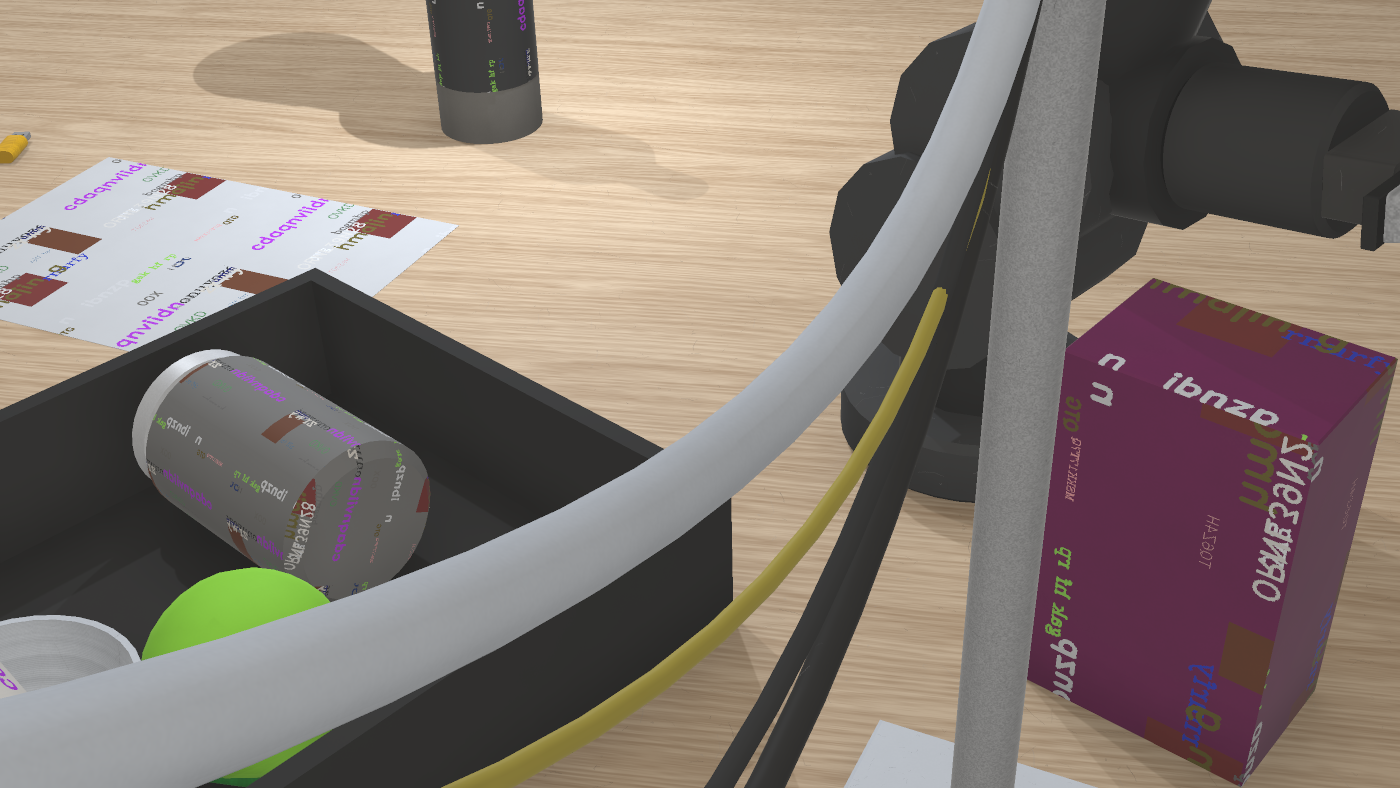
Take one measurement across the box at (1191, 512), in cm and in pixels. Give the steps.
True size ≈ 18.1 cm
Edge pixels: (1136, 734), (1243, 307)
Size in the image = √((1243 - 1136)² + (734 - 307)²) = 440 px
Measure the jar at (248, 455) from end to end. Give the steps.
True size ≈ 15.2 cm
Edge pixels: (144, 394), (412, 553)
Size in the image = √((412 - 144)² + (553 - 394)²) = 312 px
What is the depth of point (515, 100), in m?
1.166
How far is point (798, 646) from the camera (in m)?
0.324
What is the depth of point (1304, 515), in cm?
56.8
